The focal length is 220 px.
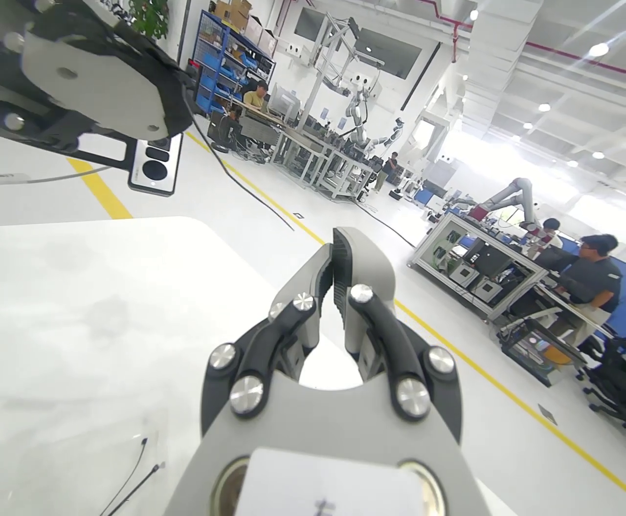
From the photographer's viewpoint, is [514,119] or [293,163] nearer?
[293,163]

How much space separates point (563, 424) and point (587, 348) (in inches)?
42.35

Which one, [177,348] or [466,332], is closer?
[177,348]

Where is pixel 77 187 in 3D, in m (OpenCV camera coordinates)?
(-1.618, -0.342, 1.384)

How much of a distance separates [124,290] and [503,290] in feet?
10.544

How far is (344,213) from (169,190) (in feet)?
11.589

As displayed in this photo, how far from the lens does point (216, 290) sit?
0.430m

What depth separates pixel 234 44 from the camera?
384.7cm

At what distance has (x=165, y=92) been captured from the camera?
0.109m

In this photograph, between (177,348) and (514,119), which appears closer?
(177,348)

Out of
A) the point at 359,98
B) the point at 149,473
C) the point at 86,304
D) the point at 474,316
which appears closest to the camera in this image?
the point at 149,473

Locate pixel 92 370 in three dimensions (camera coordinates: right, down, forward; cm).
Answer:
(-28.1, 15.2, 25.6)

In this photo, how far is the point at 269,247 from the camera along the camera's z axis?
74.72 inches

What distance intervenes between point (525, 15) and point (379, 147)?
2.554 metres

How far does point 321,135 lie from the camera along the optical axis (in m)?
3.980

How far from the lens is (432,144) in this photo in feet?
18.801

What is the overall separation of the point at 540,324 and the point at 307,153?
402.0 cm

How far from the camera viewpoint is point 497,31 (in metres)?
3.362

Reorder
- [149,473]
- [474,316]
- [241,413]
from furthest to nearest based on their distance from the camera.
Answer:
1. [474,316]
2. [149,473]
3. [241,413]

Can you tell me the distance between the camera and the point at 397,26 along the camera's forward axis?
4957 mm

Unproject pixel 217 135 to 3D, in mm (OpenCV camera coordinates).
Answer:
(-1728, -1611, 3299)

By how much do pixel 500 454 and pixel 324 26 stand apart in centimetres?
526.3

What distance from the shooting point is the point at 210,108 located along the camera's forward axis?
4.019 metres
